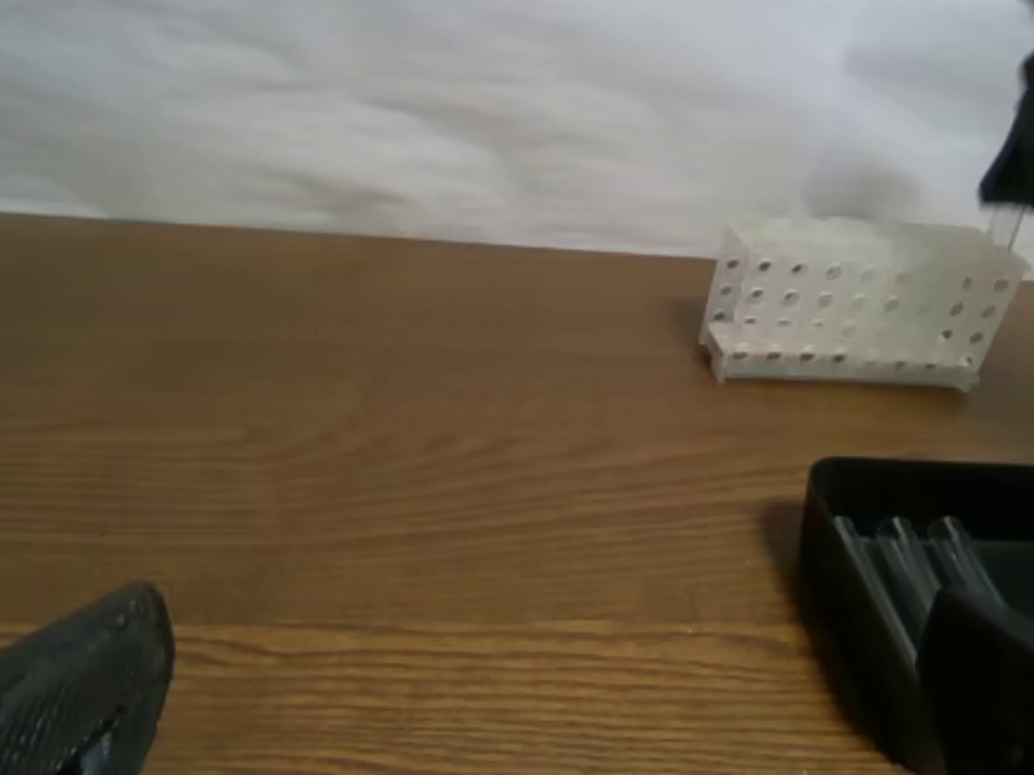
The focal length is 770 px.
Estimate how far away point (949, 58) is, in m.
0.591
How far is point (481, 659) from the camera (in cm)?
29.0
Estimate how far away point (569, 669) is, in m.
0.290
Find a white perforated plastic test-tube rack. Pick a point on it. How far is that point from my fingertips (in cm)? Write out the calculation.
Where the fingertips would meet: pixel (543, 633), depth ≈ 9.7 cm
White perforated plastic test-tube rack: pixel (859, 300), depth ≈ 47.6 cm
Ahead = object depth − fingertip depth = 47.6 − 9.7 = 37.9 cm
Right of the fingertips ≈ 19.6 cm
Down from the fingertips ≈ -6.6 cm
Straight-line distance = √(ahead² + right² + down²) = √(37.9² + 19.6² + (-6.6)²) = 43.2 cm
